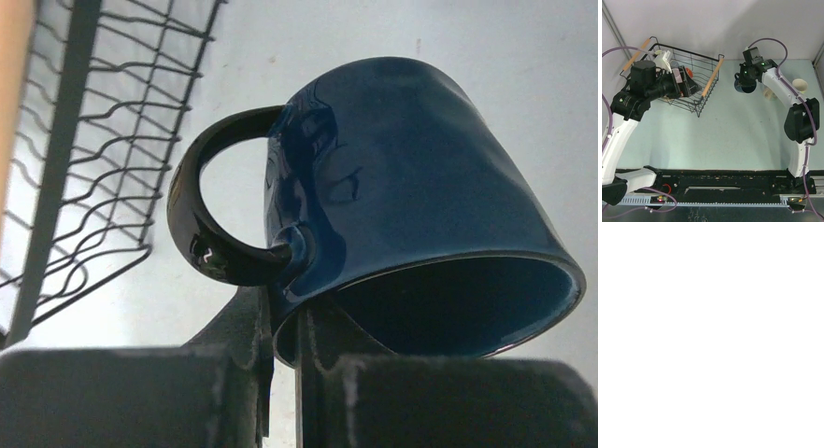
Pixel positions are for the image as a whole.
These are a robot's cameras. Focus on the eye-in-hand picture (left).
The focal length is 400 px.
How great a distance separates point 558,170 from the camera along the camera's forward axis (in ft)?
0.842

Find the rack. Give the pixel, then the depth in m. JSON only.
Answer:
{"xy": [87, 168], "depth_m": 0.382}

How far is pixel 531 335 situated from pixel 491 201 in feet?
0.189

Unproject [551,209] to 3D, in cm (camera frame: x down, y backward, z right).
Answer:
(-0.9, -26.3, 16.3)

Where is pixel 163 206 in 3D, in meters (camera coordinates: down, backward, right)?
(-0.016, -0.367, -0.125)

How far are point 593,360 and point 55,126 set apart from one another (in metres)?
0.358

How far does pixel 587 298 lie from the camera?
0.880ft

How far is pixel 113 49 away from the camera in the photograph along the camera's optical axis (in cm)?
33.6

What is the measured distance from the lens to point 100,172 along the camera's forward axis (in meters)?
0.378

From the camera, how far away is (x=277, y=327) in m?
0.098

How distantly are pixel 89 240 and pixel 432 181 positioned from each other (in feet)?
1.302

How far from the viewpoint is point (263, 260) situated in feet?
0.334

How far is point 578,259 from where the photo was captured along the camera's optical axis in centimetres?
26.5

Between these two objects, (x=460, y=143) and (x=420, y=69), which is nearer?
(x=460, y=143)

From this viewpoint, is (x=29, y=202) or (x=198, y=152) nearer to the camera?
(x=198, y=152)

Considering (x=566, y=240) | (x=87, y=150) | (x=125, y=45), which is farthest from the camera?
(x=87, y=150)

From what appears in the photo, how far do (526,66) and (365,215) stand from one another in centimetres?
21.4

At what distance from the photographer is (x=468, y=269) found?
151 mm
